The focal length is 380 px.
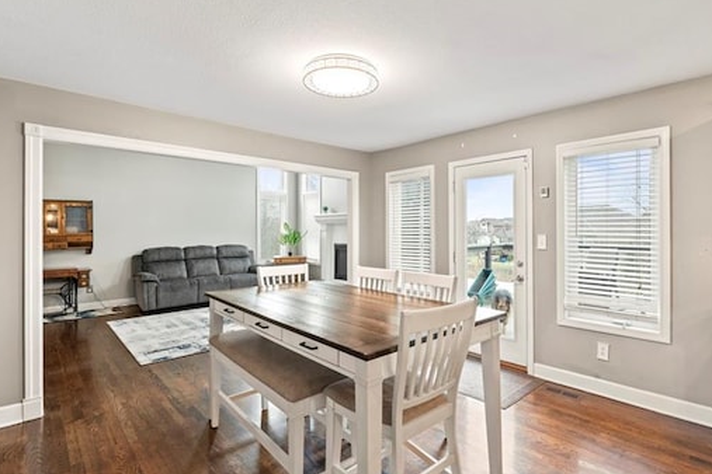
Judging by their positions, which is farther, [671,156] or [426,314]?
[671,156]

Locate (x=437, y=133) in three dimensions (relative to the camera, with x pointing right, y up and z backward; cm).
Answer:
(93, 116, -421)

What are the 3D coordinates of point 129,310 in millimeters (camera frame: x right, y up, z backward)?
(-3781, -1245, -6735)

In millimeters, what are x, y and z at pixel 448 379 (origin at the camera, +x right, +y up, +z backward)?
(438, -666, -1747)

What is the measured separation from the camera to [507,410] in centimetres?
281

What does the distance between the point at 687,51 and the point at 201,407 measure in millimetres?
4142

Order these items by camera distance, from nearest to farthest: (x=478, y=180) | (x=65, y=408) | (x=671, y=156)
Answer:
(x=671, y=156) < (x=65, y=408) < (x=478, y=180)

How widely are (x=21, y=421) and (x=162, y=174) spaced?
5457 mm

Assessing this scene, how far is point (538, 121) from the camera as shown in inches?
135

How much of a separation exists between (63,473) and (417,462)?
2.01 m

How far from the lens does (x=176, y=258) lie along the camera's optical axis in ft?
23.9

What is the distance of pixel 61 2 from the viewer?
76.1 inches

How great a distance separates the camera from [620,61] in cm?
232

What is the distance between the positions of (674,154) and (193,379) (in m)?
4.41

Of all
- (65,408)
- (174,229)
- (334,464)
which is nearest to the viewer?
(334,464)

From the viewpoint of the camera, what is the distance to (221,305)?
270 centimetres

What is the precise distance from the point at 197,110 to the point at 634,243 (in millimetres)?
3872

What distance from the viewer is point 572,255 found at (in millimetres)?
3207

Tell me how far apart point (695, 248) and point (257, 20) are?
127 inches

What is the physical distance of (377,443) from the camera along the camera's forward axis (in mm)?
1515

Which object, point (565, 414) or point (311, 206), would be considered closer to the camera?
point (565, 414)

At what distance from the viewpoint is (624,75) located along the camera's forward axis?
2.52 m

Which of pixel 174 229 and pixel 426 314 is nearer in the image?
pixel 426 314
